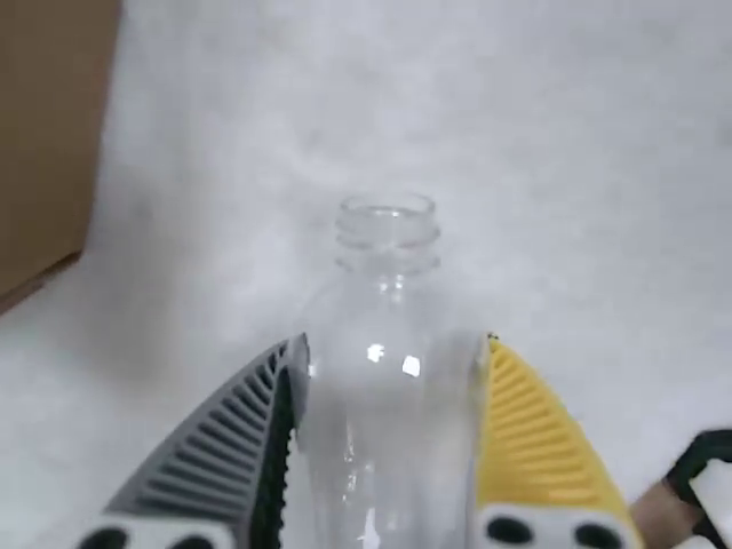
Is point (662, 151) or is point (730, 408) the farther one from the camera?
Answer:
Point (730, 408)
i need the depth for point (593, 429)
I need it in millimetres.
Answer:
About 136 millimeters
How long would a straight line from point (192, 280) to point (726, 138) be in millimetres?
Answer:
About 120 millimeters
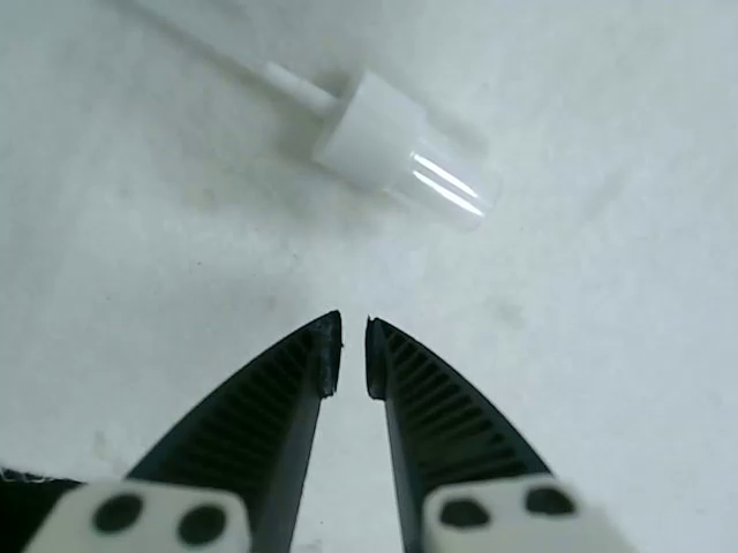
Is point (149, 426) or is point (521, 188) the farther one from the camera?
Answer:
Point (149, 426)
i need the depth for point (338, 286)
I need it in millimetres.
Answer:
About 159 millimeters
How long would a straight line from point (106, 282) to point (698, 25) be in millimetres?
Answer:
About 172 millimeters
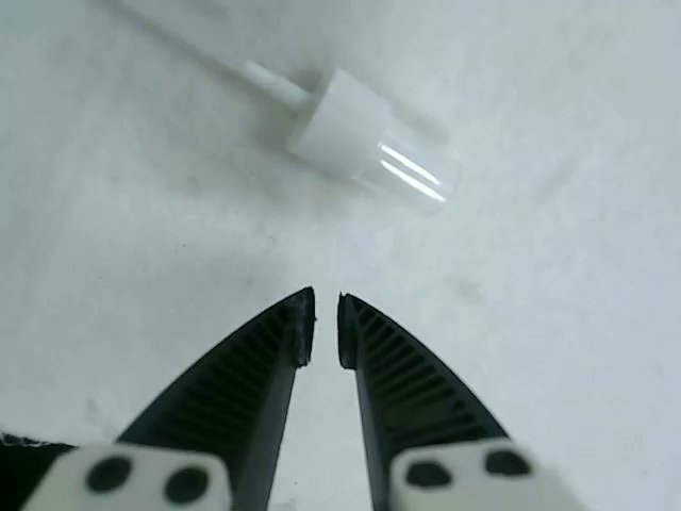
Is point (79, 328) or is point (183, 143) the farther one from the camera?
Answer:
Point (79, 328)
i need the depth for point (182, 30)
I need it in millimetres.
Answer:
About 124 millimeters
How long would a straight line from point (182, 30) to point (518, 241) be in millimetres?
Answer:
About 117 millimeters
